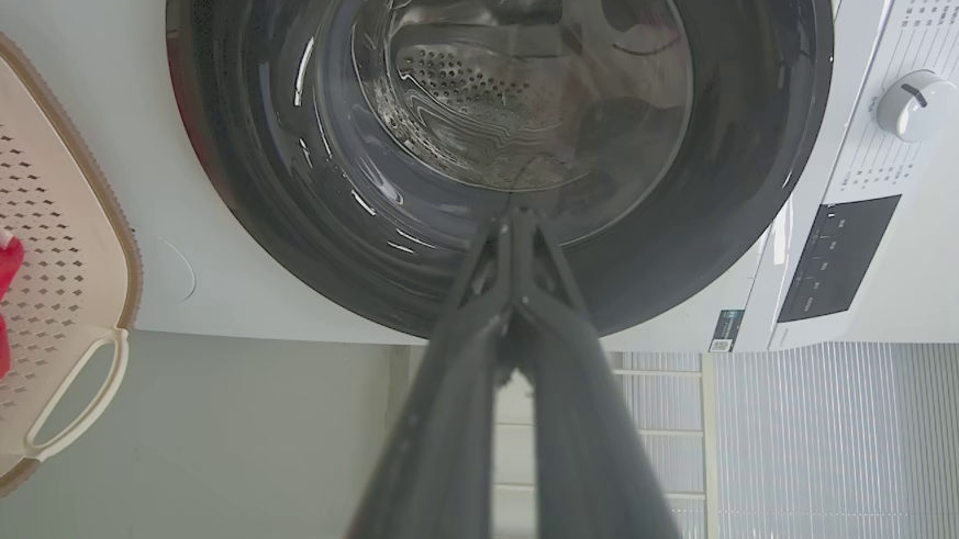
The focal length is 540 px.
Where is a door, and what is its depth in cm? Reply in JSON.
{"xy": [264, 176], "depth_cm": 46.0}
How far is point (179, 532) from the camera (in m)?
0.761
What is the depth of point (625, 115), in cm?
48.3
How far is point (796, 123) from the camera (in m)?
0.407
